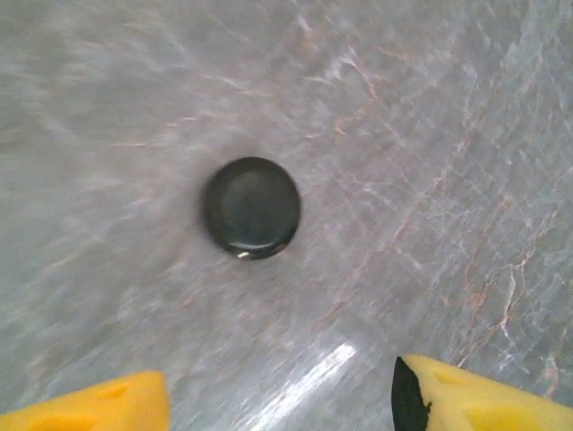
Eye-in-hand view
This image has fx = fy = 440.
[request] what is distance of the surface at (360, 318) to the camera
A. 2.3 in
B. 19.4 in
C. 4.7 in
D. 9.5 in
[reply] D. 9.5 in
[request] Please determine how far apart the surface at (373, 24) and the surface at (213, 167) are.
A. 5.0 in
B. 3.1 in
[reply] A. 5.0 in
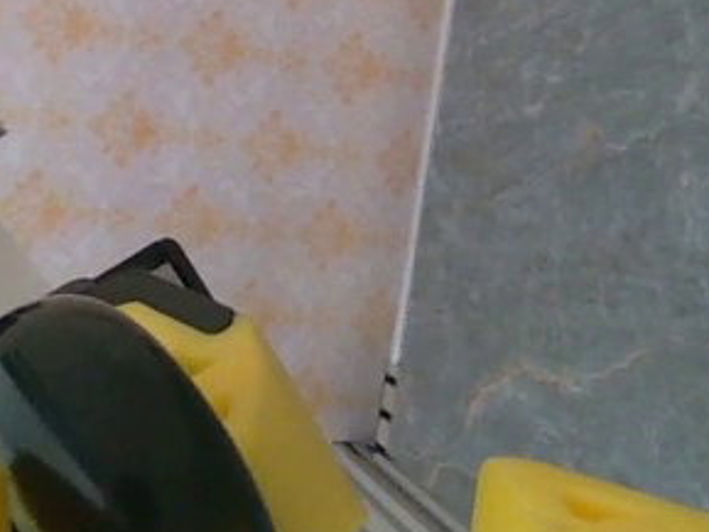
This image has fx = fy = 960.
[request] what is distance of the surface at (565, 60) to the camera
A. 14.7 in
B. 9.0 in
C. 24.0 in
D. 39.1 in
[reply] C. 24.0 in
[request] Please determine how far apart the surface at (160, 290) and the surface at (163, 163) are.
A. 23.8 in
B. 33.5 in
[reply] A. 23.8 in
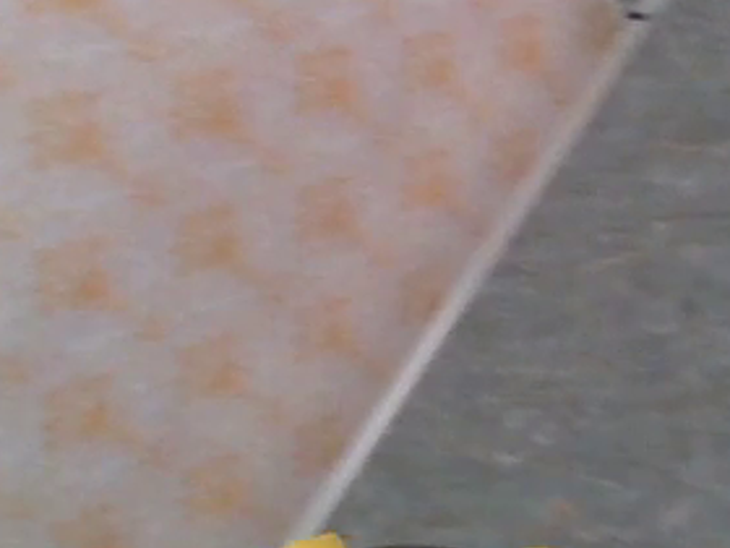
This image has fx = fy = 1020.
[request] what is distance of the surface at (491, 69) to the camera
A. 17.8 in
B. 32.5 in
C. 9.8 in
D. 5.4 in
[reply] B. 32.5 in
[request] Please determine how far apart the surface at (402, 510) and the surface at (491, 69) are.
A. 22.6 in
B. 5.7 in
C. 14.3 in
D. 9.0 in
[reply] C. 14.3 in
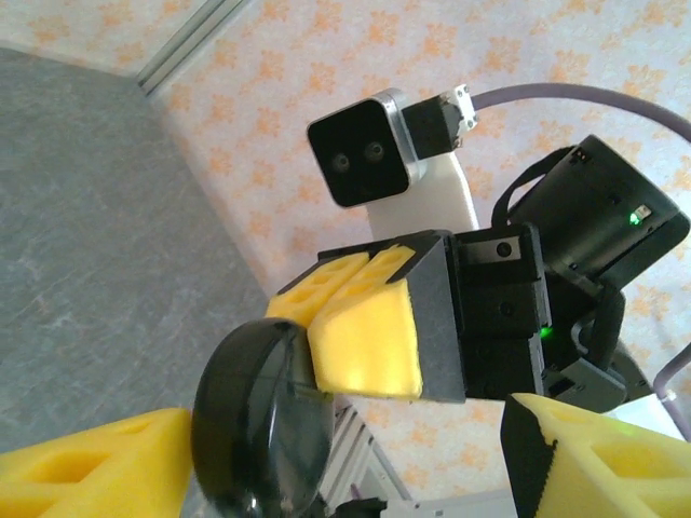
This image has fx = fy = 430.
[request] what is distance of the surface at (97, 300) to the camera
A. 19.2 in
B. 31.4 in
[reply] A. 19.2 in
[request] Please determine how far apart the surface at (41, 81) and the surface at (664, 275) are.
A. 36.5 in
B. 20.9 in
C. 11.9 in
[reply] A. 36.5 in
